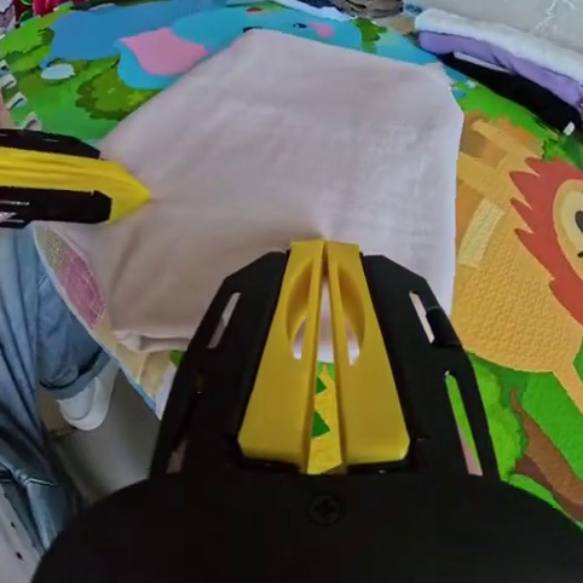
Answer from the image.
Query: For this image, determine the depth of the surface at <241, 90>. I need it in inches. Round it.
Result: 12 inches
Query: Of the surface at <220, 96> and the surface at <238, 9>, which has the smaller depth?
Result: the surface at <220, 96>
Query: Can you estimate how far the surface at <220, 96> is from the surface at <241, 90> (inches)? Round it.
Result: 1 inch
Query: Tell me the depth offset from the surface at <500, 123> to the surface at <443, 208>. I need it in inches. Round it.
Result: -8 inches
